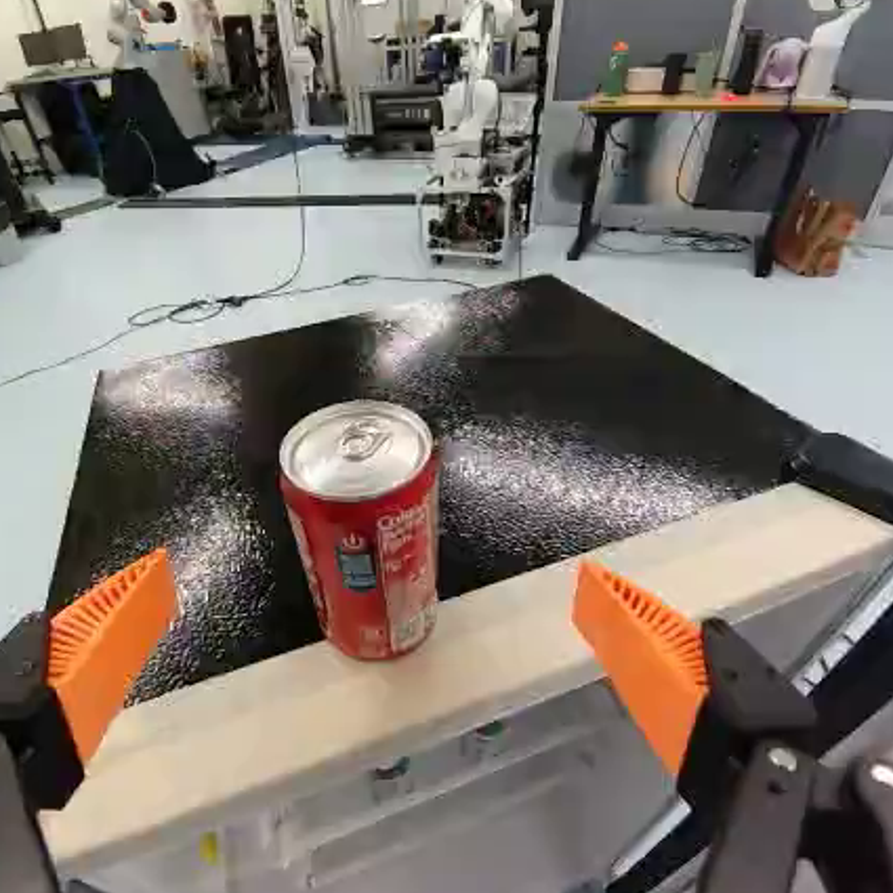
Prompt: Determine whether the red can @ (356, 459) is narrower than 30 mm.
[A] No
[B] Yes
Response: A

